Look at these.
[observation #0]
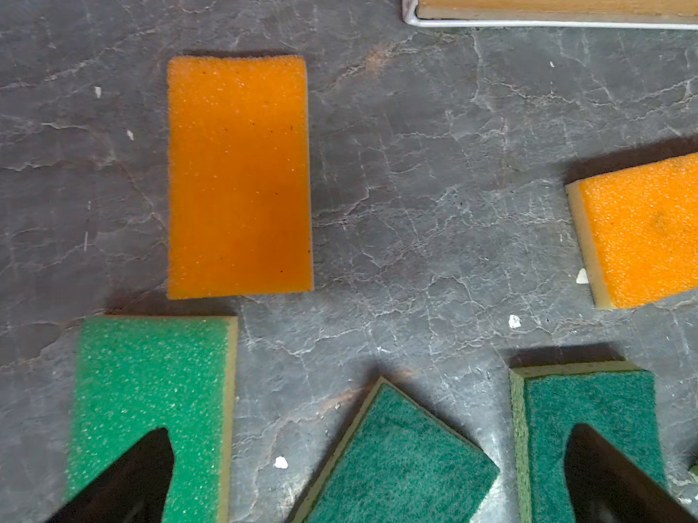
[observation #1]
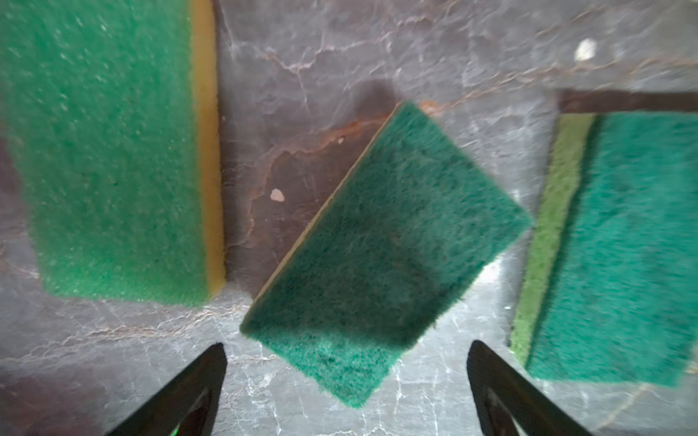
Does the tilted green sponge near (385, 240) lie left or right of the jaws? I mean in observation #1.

Right.

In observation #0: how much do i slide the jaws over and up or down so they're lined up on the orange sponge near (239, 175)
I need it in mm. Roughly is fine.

Left 63 millimetres / up 17 millimetres.

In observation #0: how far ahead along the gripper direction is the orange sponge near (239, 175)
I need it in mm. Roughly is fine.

130 millimetres.

